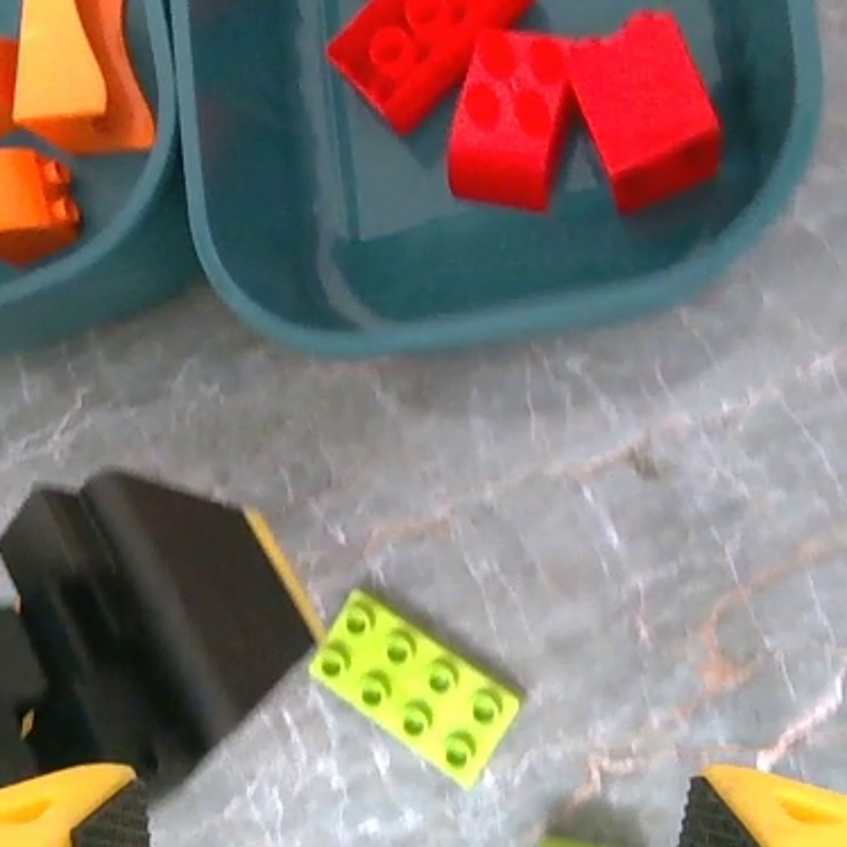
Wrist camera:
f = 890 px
<question>Suppose the image were accidentally flipped horizontally. Would the orange lego at <10, 207> then show up to the right or left of the red lego at <639, 89>?</question>
<answer>right</answer>
<question>To narrow the gap between the orange lego at <10, 207> and the red lego at <639, 89> by nudging only the red lego at <639, 89>, which side of the red lego at <639, 89> do you touch, left or right, in the camera's view?</question>
<answer>right</answer>
